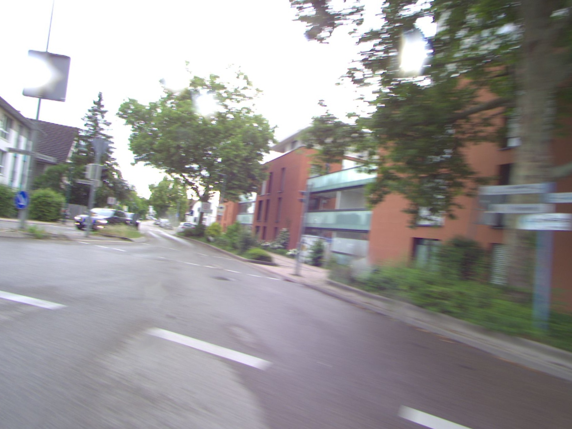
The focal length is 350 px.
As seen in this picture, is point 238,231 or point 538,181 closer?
point 538,181

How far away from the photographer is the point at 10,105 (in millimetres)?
27428

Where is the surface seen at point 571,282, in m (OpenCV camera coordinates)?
(8.60, 1.97, 10.78)

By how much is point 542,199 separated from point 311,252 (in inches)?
577

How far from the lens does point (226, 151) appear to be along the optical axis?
1025 inches

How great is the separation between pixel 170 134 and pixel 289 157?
11.6 meters

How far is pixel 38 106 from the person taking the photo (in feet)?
38.0

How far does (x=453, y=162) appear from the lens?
9220 mm

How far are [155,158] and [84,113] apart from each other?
2101cm

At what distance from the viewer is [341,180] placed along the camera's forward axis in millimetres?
25852

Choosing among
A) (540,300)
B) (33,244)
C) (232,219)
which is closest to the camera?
(540,300)

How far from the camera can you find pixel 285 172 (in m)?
34.3

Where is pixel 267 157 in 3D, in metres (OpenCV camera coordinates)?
(-1.55, -4.58, 29.44)

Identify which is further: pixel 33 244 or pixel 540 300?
pixel 33 244

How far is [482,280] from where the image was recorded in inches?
272

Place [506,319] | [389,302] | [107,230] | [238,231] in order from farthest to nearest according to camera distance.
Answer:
[238,231]
[107,230]
[389,302]
[506,319]

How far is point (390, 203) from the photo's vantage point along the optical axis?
19106 millimetres

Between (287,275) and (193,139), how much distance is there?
63.1ft

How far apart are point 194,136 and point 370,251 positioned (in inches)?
677

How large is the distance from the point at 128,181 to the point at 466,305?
4935cm

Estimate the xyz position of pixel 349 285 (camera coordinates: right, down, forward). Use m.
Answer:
(1.62, 1.75, 9.00)

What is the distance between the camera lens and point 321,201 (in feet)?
104

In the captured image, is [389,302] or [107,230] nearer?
[389,302]
